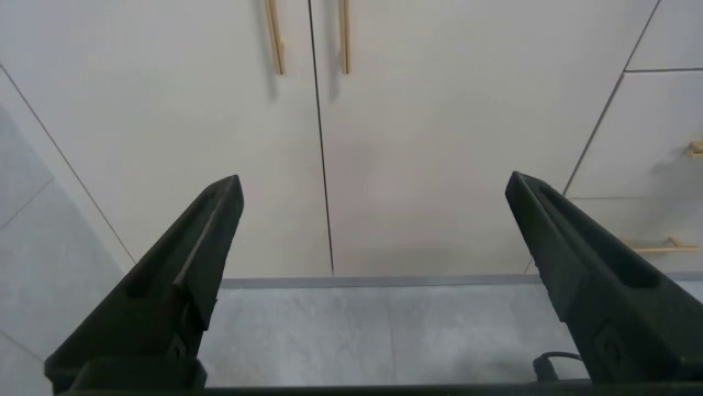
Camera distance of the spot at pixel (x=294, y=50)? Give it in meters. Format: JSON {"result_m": 0.413}
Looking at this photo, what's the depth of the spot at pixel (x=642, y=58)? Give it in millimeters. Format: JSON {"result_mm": 428}
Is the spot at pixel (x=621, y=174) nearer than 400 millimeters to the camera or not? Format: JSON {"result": false}
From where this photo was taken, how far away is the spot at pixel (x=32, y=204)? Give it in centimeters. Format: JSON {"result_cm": 49.3}
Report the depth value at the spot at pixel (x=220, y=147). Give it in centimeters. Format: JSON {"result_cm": 50.1}
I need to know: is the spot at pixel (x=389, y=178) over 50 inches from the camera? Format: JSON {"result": false}
